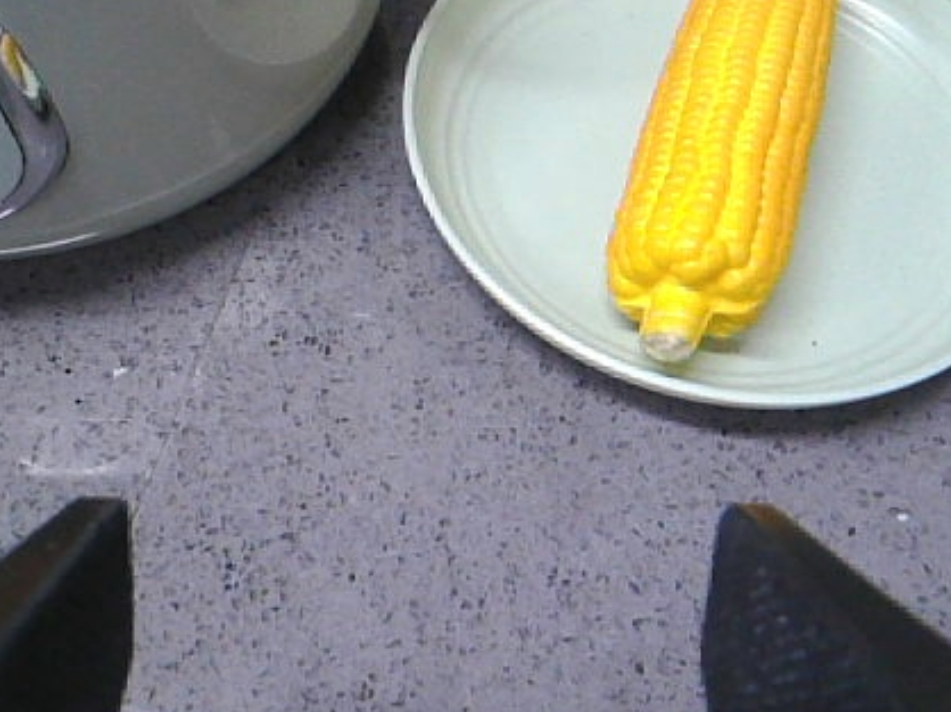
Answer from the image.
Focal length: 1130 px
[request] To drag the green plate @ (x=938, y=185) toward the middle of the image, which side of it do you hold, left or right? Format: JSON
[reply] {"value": "left"}
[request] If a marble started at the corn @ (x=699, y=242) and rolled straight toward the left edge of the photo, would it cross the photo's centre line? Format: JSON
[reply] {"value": "yes"}
